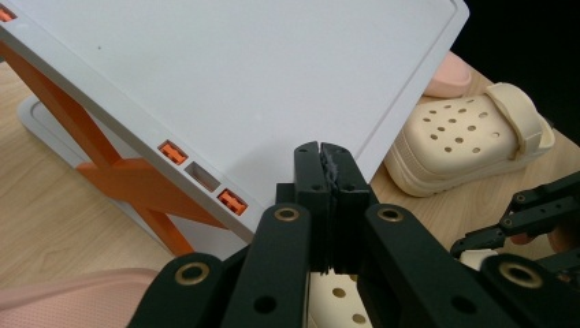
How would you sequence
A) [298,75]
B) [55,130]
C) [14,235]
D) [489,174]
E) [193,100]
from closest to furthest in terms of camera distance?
[193,100] < [298,75] < [14,235] < [55,130] < [489,174]

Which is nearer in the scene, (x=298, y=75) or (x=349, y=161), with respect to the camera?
(x=349, y=161)

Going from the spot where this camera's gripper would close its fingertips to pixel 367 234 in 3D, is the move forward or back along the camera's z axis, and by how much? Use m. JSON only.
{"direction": "back", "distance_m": 0.040}

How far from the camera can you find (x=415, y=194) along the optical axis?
334 millimetres

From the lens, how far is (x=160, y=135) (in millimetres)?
102

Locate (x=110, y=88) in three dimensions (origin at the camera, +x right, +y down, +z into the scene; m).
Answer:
(-0.064, -0.027, 0.105)

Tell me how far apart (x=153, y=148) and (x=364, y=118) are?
0.091 meters

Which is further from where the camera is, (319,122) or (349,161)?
(319,122)

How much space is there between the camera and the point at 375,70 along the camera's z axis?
156mm

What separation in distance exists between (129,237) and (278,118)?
188 mm

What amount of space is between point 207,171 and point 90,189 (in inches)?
8.01

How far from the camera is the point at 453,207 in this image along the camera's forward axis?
35.3 cm

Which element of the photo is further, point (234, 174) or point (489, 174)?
point (489, 174)

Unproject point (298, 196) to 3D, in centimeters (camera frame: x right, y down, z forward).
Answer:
(0.2, 0.8, 7.8)

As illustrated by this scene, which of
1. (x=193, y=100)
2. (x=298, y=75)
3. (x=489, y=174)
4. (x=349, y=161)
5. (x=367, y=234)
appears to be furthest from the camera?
(x=489, y=174)

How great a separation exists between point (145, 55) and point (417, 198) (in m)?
0.316

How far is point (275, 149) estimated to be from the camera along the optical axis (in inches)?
4.58

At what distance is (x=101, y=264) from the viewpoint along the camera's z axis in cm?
22.5

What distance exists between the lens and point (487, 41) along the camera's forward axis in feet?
1.933

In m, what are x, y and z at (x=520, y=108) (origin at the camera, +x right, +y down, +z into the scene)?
(0.241, -0.058, 0.309)

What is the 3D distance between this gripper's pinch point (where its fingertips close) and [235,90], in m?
0.048

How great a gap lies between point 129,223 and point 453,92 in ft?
1.470

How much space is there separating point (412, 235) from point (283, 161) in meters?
0.060

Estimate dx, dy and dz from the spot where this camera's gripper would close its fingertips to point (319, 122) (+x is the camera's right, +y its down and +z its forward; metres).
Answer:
(0.003, -0.020, 0.018)

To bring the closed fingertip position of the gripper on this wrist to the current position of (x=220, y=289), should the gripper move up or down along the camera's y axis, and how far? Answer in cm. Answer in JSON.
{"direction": "down", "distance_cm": 2.2}

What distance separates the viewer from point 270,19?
0.151m

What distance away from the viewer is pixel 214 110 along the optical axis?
11.7 centimetres
